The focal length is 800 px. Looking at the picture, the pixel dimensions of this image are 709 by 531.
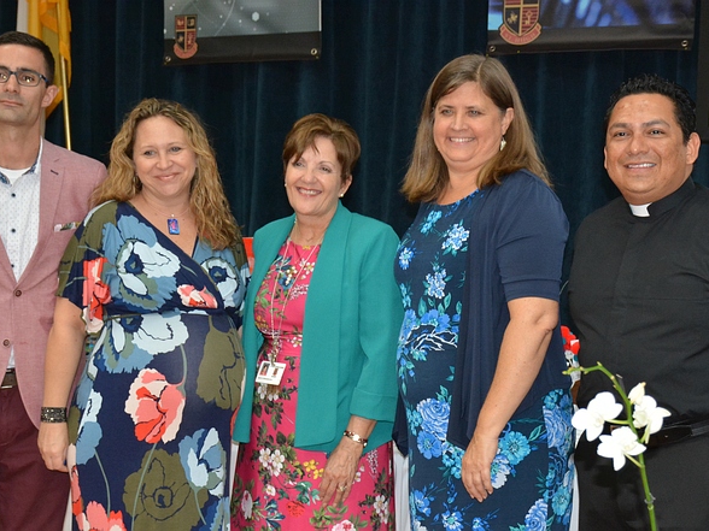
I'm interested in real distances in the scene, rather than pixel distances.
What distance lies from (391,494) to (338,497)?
20cm

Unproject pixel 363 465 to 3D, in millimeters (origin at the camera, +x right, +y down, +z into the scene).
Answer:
(25, 550, 2190)

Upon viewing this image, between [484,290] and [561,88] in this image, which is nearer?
[484,290]

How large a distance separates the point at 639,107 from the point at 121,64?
371 centimetres

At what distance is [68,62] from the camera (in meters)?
4.54

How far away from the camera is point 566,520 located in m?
1.92

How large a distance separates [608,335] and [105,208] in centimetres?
136

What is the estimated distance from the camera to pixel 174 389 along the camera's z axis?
209 centimetres

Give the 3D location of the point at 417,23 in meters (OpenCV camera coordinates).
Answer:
(0.33, -1.25, 4.13)

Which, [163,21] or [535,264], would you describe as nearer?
[535,264]

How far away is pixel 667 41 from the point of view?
11.5 feet

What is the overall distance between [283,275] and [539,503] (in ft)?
3.09

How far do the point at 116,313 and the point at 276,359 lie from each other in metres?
0.46

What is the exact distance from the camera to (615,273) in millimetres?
1906

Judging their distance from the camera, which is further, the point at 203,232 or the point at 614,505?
the point at 203,232

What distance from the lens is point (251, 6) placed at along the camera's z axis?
14.1 feet

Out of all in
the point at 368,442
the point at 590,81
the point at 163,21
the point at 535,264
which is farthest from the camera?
the point at 163,21

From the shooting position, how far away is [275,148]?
455 centimetres

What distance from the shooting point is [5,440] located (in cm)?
230

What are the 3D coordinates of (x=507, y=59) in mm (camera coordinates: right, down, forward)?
(750, -1014, 3932)

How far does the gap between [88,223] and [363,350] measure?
0.83 meters

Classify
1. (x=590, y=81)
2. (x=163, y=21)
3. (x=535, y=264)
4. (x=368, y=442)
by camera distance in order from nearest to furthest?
1. (x=535, y=264)
2. (x=368, y=442)
3. (x=590, y=81)
4. (x=163, y=21)

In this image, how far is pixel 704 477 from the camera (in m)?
1.74
